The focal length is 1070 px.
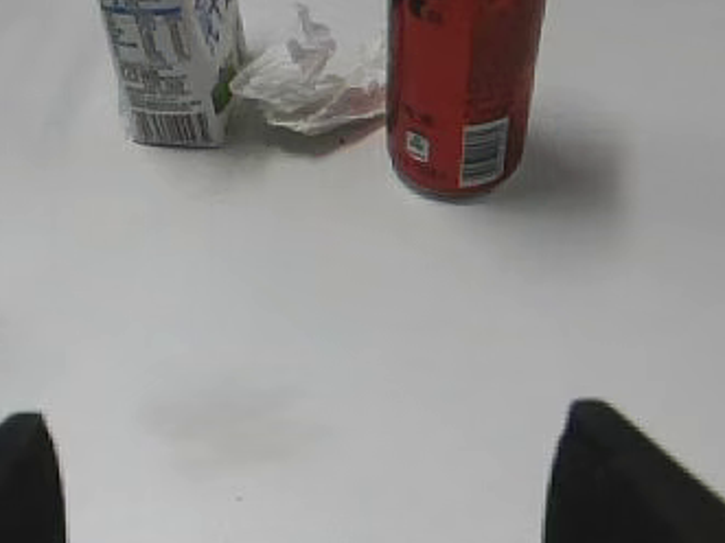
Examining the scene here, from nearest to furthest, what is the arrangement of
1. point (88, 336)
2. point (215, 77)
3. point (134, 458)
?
point (134, 458), point (88, 336), point (215, 77)

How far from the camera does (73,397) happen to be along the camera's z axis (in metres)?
0.37

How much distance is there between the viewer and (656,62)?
477 millimetres

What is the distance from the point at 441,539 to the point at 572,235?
0.14m

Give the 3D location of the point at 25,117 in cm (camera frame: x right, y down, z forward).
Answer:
(-14.7, -6.7, 46.4)

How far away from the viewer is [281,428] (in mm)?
366

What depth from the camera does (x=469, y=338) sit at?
1.271ft

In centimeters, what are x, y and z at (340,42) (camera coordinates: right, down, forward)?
(-1.0, -10.4, 49.0)

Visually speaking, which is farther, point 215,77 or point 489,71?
point 215,77

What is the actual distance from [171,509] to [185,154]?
163 millimetres

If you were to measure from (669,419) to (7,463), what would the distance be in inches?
11.77

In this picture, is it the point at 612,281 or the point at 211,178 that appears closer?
the point at 612,281

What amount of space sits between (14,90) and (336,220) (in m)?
0.17

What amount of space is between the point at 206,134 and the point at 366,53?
0.253 feet

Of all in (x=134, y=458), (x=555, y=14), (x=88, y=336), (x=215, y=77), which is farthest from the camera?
(x=555, y=14)

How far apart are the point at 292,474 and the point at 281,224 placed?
11.0cm

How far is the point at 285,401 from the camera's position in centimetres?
37.2

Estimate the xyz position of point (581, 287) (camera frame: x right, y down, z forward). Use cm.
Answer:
(8.1, 0.6, 40.1)

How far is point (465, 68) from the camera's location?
377 millimetres

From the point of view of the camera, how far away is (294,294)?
401mm

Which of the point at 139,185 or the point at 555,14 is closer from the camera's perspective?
the point at 139,185

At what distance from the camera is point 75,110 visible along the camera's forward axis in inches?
18.36

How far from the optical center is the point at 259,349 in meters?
0.39
